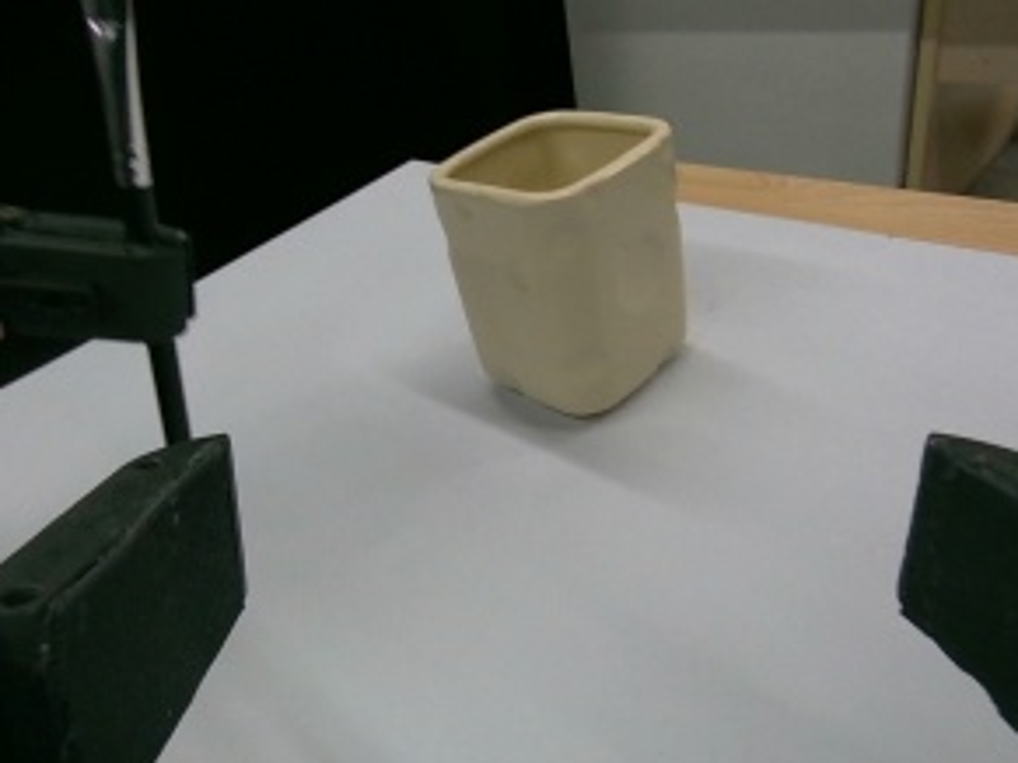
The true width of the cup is 9 cm.
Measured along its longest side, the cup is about 13 cm.
